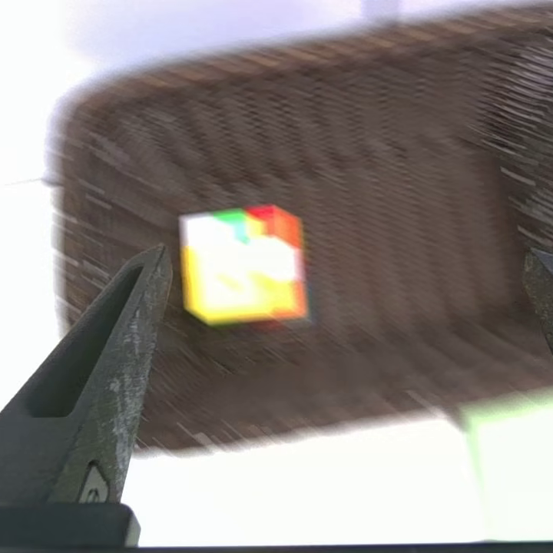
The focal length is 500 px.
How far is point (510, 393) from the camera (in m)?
0.226
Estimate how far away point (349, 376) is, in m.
0.269
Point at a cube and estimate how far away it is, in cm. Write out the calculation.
Location: (242, 265)
Opposite edges: (238, 209), (247, 322)
Span in the image = √((247 - 238)² + (322 - 209)²) = 113 px
Physical span ≈ 6.4 cm
Depth = focal length × physical span / span in the image = 500 × 6.4 / 113 = 28.3 cm
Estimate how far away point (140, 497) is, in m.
0.324
